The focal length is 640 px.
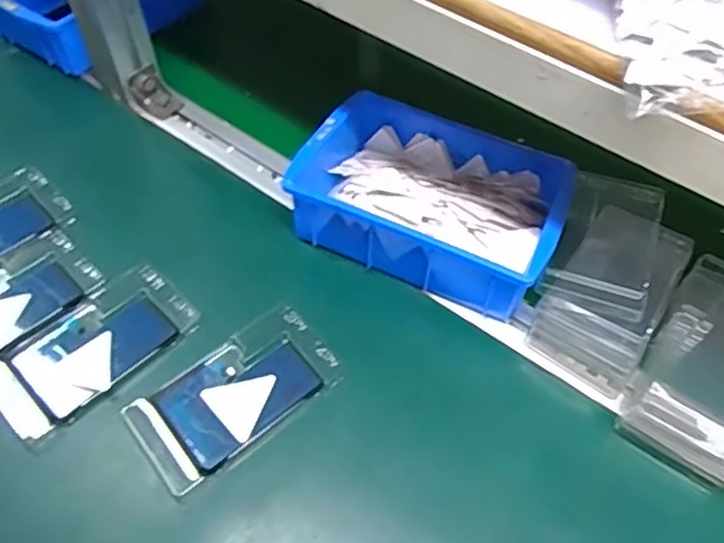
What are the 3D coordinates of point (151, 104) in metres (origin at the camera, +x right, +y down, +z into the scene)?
(-0.191, -0.155, 0.600)

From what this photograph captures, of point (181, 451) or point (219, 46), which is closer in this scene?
point (181, 451)

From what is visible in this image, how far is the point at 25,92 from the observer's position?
2.047ft

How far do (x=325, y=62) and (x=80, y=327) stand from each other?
655 millimetres

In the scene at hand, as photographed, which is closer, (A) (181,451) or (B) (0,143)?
(A) (181,451)

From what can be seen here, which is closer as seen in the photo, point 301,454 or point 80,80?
point 301,454

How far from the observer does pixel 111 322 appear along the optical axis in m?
0.475

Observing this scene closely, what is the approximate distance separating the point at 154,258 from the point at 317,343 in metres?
0.227

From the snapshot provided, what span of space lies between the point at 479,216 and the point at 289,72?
23.03 inches

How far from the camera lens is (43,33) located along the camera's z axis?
579 millimetres

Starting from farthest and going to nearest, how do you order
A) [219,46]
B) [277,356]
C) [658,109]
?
[219,46]
[277,356]
[658,109]

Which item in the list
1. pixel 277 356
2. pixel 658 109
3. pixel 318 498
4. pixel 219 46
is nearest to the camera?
pixel 658 109

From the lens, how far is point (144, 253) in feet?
1.982

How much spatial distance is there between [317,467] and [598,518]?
0.588ft

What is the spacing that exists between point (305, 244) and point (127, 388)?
159mm

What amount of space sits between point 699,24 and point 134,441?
1.319 ft

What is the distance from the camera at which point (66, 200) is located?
1.751ft

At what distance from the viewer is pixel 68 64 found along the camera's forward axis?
23.86 inches

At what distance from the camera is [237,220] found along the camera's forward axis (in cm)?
64.6

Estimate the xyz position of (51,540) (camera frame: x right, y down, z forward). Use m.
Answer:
(-0.175, 0.151, 0.408)

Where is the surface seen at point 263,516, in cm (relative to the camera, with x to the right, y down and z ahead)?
(-5.6, 14.2, 40.4)

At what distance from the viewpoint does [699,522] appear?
410 mm

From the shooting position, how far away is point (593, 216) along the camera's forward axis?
47.8cm
